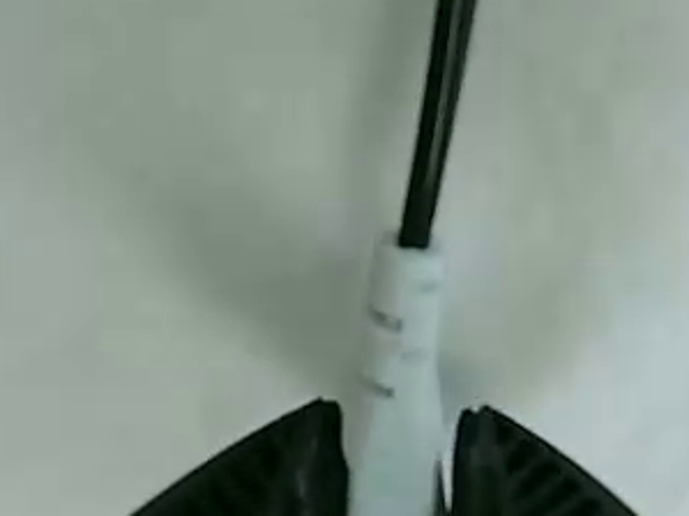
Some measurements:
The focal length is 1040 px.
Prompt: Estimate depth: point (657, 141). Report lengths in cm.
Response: 10.6 centimetres.

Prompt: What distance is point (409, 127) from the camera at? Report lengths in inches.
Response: 4.3 inches.

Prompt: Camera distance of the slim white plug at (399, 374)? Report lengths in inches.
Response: 4.6 inches.

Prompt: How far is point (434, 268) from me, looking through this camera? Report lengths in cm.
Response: 11.3 centimetres.

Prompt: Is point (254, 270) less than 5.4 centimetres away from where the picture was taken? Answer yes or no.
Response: No.

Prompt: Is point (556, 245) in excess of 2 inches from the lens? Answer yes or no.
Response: Yes.

